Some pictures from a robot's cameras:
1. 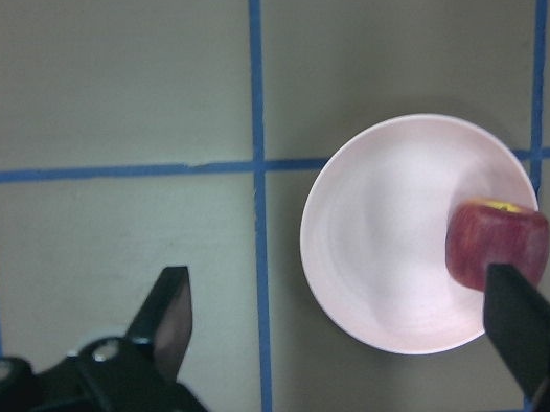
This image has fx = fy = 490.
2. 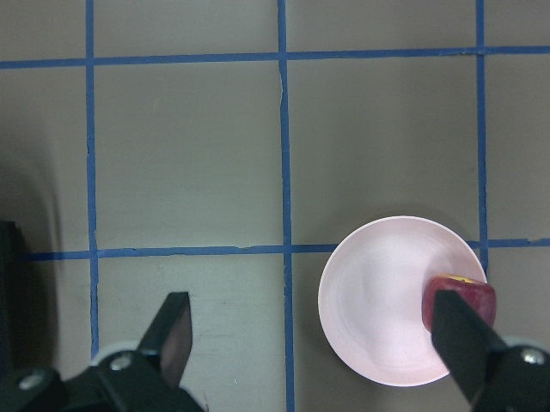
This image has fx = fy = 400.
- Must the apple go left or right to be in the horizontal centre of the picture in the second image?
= left
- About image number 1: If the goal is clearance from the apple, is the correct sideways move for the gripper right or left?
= left
